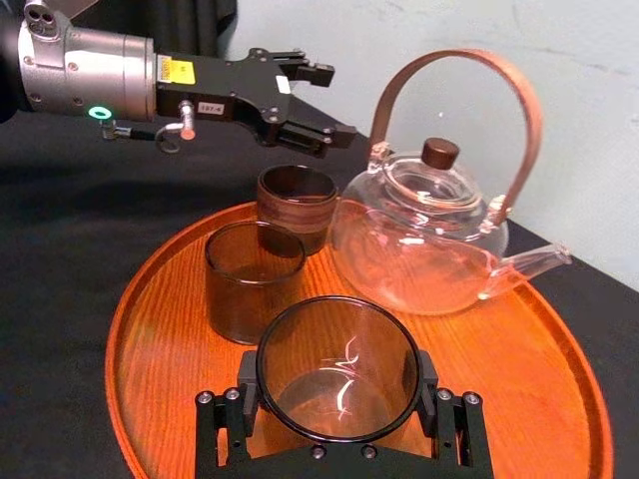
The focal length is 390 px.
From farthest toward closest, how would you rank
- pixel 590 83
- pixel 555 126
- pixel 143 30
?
pixel 143 30 → pixel 555 126 → pixel 590 83

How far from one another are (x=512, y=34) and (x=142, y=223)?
44.1cm

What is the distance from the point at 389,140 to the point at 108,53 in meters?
0.45

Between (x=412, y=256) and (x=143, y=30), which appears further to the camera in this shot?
(x=143, y=30)

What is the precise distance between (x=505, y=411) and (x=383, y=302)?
0.11 m

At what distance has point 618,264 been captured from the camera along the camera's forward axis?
414 millimetres

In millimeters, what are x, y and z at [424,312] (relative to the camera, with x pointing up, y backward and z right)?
(-53, -307, 80)

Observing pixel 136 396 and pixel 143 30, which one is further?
pixel 143 30

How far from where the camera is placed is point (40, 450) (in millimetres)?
200

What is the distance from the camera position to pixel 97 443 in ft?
0.68

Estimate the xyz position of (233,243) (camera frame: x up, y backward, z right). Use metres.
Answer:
(0.001, -0.294, -0.066)

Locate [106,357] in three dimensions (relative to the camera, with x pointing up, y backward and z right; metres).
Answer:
(-0.066, -0.229, -0.126)

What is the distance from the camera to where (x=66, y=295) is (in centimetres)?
28.4

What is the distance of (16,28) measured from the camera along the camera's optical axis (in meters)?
0.23

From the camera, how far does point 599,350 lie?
1.042ft

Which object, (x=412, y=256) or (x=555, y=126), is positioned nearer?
(x=412, y=256)

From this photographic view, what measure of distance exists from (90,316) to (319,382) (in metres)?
0.18

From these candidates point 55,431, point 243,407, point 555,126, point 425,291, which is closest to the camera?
point 243,407

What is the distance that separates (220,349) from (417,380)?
0.484ft

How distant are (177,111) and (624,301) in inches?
17.22

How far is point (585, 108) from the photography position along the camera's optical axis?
399mm

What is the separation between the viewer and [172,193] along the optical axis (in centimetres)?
41.7

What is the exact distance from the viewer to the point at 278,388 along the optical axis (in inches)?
7.37
